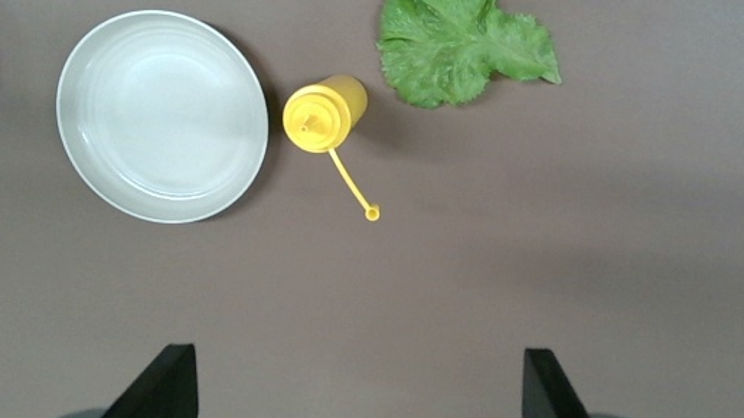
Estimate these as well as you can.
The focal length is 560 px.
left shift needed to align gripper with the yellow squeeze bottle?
yep

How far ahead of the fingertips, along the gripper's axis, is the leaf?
13.7 in

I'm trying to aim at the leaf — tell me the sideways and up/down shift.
2.2 in to the right and 5.0 in up

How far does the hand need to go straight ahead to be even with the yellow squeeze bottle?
8.7 in

